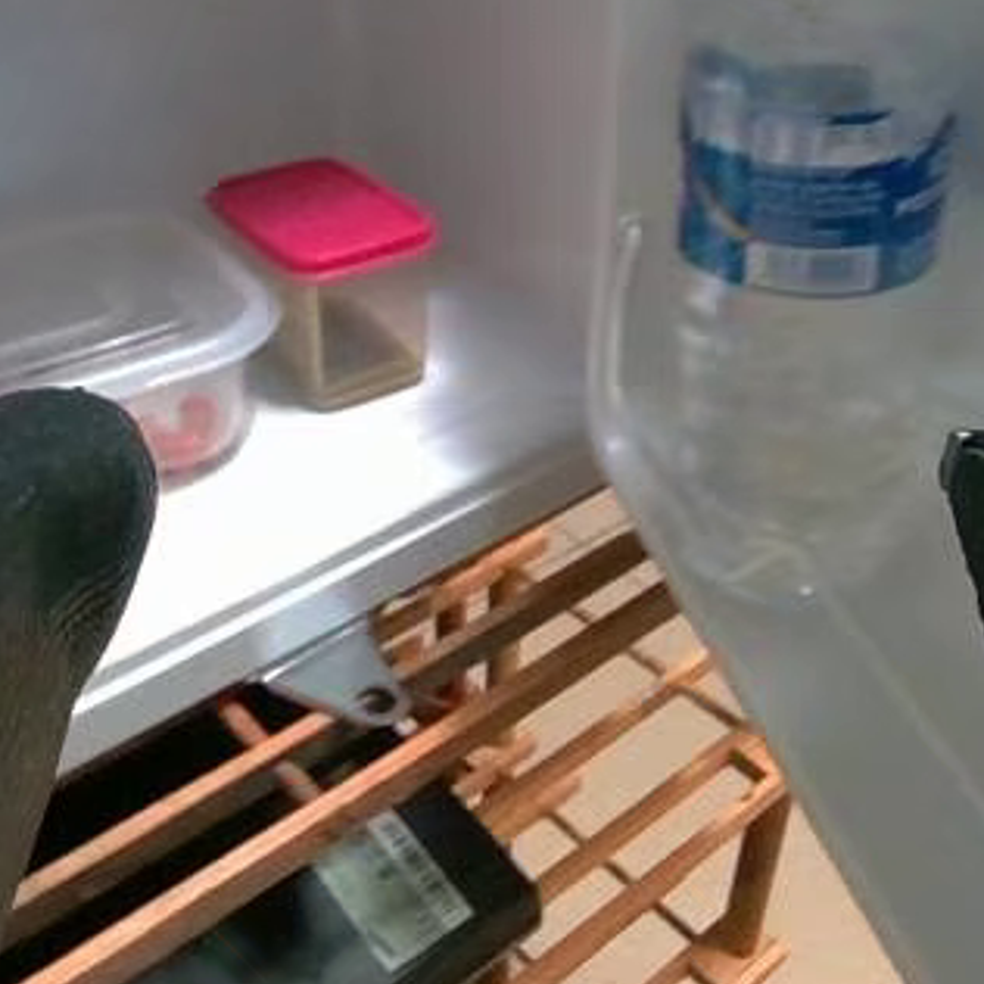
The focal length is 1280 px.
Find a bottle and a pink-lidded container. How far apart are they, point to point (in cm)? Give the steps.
Bottle: at (848, 54), depth ≈ 31.9 cm
Pink-lidded container: at (344, 244), depth ≈ 47.4 cm
Offset in the image plane ≈ 14.2 cm
Depth offset = 47.4 - 31.9 = 15.5 cm
Distance = sqrt(offset in the image plane^2 + depth offset^2) = sqrt(14.2^2 + 15.5^2) = 21.0 cm
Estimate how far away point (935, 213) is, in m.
0.328
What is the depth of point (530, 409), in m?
0.505
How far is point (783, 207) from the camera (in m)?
0.333
